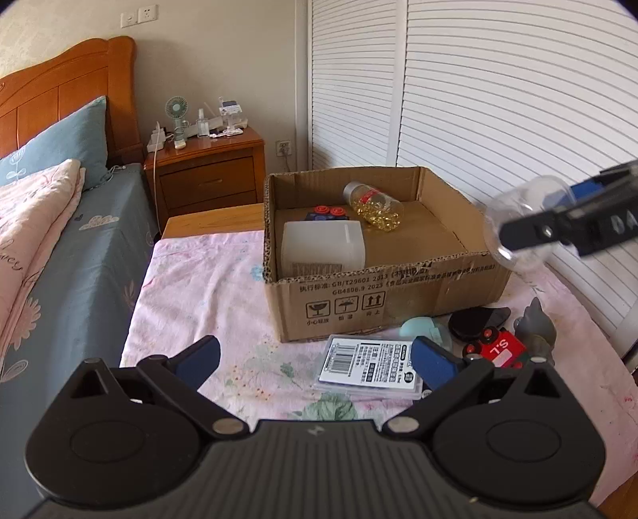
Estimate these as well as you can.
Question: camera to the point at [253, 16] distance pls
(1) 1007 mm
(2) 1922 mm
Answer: 1

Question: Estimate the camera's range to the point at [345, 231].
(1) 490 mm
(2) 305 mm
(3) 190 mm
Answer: 2

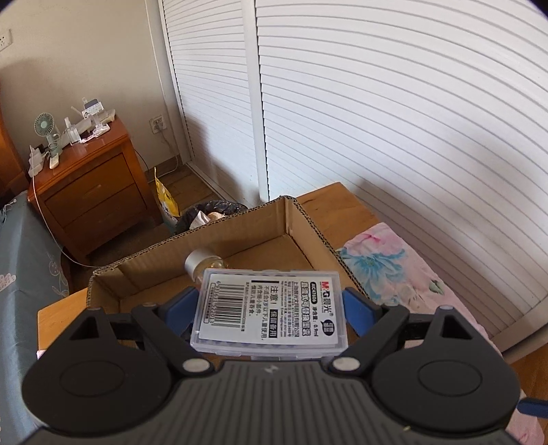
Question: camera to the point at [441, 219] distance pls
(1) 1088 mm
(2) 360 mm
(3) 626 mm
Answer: 2

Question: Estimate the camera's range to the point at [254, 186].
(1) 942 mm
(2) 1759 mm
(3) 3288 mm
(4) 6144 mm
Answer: 1

